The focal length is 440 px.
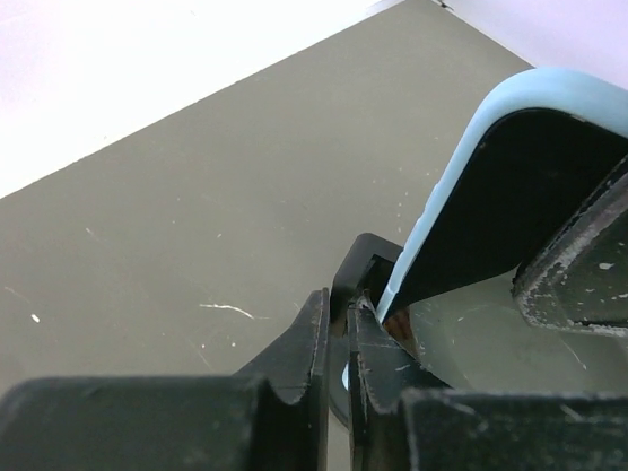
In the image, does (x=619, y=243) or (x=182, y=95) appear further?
(x=182, y=95)

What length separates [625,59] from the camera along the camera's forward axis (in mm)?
478

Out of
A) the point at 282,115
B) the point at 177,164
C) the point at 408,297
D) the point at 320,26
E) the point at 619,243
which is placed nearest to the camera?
the point at 619,243

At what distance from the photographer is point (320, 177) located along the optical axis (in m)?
0.399

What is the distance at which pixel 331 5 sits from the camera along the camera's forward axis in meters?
0.518

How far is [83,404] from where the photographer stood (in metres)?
0.034

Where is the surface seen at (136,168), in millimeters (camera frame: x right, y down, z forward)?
(-157, -59, 398)

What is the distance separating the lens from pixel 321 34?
50.9 cm

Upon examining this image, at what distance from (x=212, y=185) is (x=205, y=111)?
93mm

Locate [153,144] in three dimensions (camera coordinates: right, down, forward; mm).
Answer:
(-148, -84, 414)

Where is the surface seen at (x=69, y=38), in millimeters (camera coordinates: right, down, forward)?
(-192, -154, 356)

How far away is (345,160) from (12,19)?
0.885 feet

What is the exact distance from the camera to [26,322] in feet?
1.054

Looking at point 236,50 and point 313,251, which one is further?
point 236,50

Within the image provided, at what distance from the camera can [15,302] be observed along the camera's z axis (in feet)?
1.081

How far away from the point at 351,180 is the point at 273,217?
80 mm

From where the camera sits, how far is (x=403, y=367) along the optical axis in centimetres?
8.3

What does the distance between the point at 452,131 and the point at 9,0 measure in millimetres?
372

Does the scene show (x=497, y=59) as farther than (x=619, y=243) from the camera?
Yes

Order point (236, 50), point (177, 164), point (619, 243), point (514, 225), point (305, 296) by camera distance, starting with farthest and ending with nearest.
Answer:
1. point (236, 50)
2. point (177, 164)
3. point (305, 296)
4. point (514, 225)
5. point (619, 243)

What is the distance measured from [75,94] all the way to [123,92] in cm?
4.2

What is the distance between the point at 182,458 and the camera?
0.102 ft

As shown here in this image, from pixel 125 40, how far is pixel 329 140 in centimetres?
19.5
